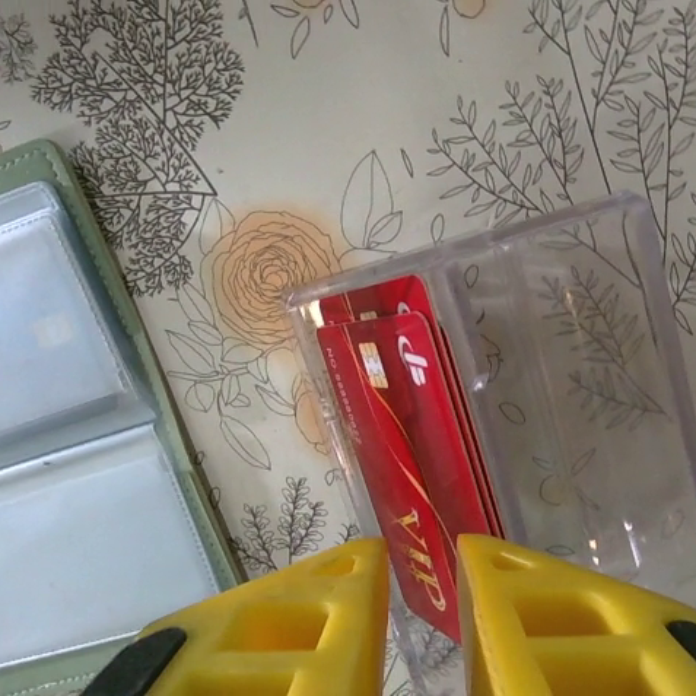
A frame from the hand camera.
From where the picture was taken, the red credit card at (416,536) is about 6 inches away.
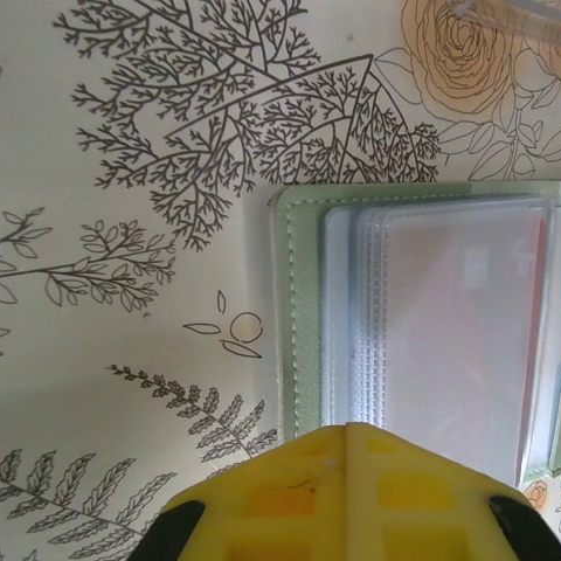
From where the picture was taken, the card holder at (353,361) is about 4 inches away.
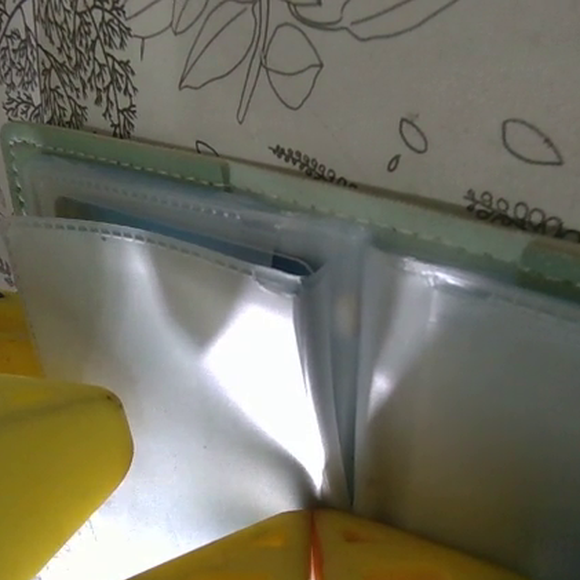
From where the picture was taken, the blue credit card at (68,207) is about 4 inches away.
